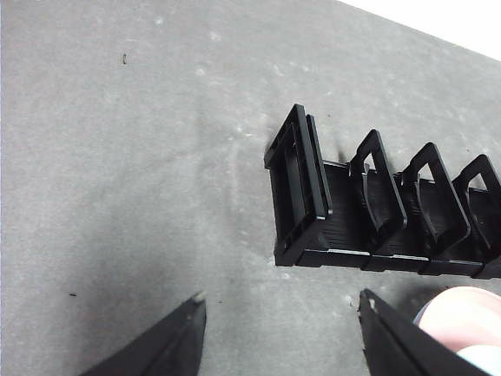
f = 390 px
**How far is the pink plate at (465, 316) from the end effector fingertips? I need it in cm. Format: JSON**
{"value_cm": 29.6}

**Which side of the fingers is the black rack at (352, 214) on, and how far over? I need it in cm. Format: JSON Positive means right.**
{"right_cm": 6.9}

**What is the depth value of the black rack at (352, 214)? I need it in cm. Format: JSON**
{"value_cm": 40.7}

